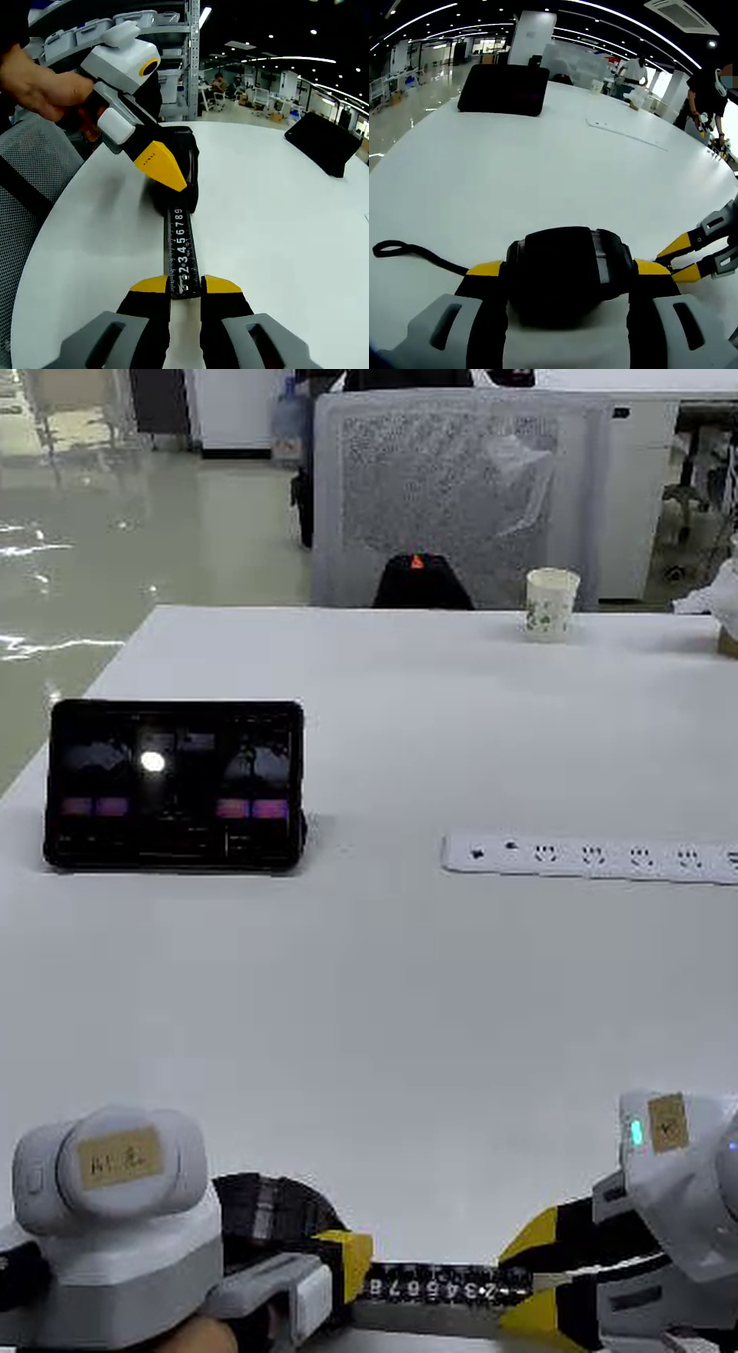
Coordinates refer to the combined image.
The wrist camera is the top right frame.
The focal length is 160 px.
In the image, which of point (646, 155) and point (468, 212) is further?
point (646, 155)

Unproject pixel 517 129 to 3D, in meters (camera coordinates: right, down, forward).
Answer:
(-0.079, -0.117, 0.330)

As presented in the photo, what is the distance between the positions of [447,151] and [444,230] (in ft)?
0.53

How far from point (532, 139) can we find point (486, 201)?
6.57 inches

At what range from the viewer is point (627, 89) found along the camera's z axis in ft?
7.89

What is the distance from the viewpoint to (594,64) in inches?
33.19

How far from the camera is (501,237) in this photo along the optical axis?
0.16 m

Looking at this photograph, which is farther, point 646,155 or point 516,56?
point 516,56

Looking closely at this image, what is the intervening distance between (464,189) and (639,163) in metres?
0.35

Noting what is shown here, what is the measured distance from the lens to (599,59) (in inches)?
32.33

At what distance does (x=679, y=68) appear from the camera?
345.9 centimetres

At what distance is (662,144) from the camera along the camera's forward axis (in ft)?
1.62

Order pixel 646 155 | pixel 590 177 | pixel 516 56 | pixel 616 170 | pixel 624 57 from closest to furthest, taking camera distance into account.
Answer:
pixel 590 177 → pixel 616 170 → pixel 646 155 → pixel 516 56 → pixel 624 57

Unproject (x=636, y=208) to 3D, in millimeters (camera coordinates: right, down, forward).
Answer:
(130, 38, 229)

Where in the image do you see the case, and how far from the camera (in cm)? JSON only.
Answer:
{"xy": [569, 269], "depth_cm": 7.2}

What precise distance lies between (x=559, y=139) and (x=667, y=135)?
63.3cm

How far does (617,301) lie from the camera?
0.13 metres

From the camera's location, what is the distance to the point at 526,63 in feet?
12.78
